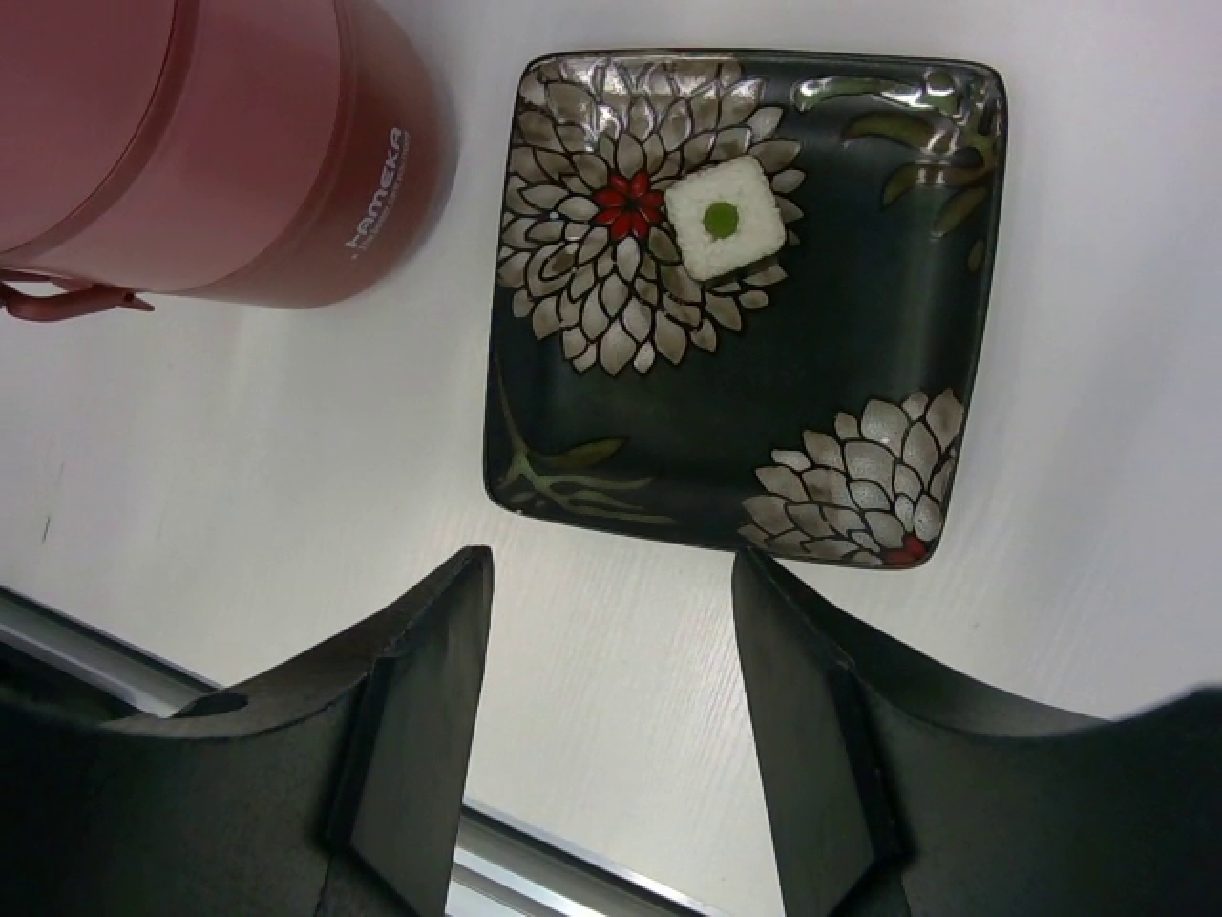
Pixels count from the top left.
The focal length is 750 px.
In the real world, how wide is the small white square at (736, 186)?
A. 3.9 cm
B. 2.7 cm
A.
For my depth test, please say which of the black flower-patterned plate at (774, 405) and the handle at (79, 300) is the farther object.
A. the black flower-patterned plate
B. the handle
A.
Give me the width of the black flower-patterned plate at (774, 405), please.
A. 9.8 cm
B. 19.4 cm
B.
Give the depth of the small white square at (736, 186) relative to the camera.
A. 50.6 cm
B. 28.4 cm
B.
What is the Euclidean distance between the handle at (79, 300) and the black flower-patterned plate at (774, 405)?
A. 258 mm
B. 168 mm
A.
